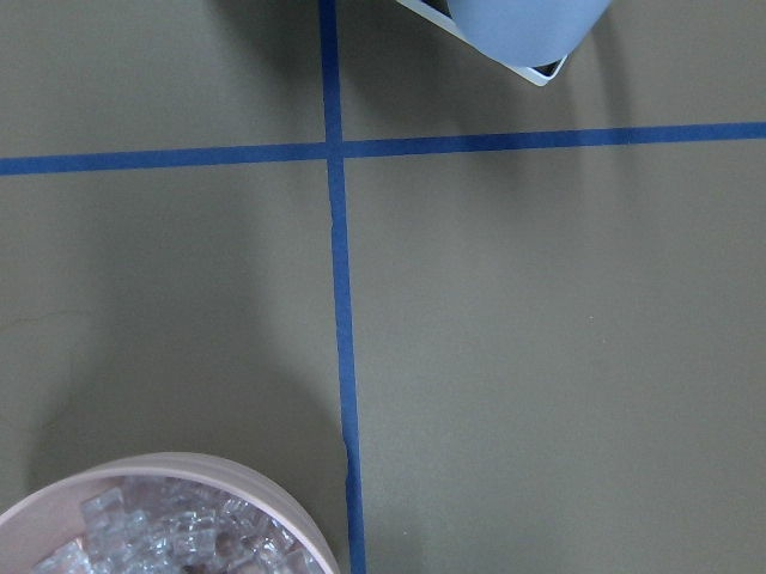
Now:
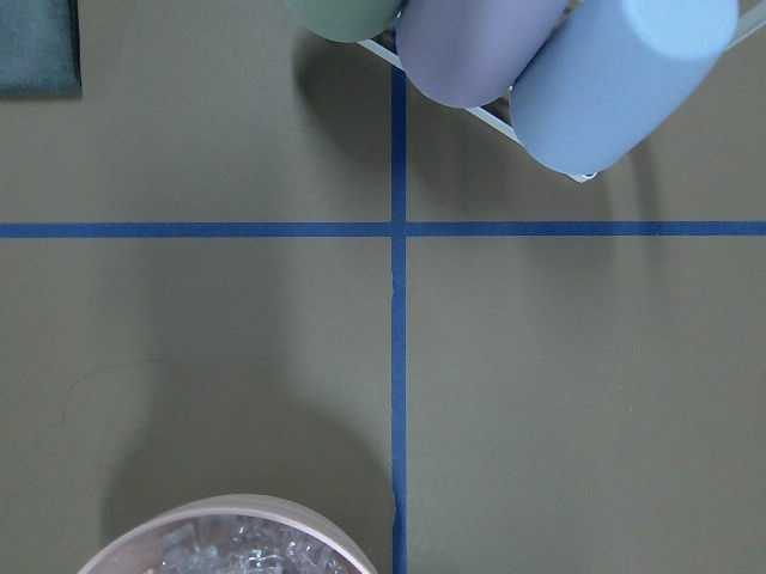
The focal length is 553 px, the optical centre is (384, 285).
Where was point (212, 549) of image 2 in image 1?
[139, 513]
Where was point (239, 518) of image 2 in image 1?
[169, 479]
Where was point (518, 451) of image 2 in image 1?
[480, 392]
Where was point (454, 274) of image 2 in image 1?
[400, 199]
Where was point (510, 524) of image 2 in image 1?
[474, 471]
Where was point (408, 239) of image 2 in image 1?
[346, 162]
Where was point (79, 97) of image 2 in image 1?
out of view
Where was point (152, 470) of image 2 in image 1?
[76, 431]
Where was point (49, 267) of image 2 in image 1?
out of view
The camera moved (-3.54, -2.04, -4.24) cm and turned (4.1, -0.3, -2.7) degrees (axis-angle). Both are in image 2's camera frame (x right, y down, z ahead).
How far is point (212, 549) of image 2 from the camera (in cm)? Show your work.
Same point in image 1: (139, 513)
Lens distortion: small
Corrected for the turn = (139, 513) rotated by (-4.1, 0.3, 2.7) degrees = (123, 548)
Shift in x = 123 - 212 = -89 px
Pixels from centre = 123 - 384 = -261 px
Depth = (focal length * move right - pixels from centre * move ahead) / shift = (553 * (-3.54) - (-261) * (-4.24)) / (-89) = (-1957.62 - 1106.64) / (-89) = -3064.26 / (-89) = 34.4 cm
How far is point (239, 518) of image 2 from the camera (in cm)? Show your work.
Same point in image 1: (169, 479)
Lens distortion: small
Corrected for the turn = (169, 479) rotated by (-4.1, 0.3, 2.7) degrees = (156, 513)
Shift in x = 156 - 239 = -83 px
Pixels from centre = 156 - 384 = -228 px
Depth = (focal length * move right - pixels from centre * move ahead) / shift = (553 * (-3.54) - (-228) * (-4.24)) / (-83) = (-1957.62 - 966.72) / (-83) = -2924.34 / (-83) = 35.2 cm
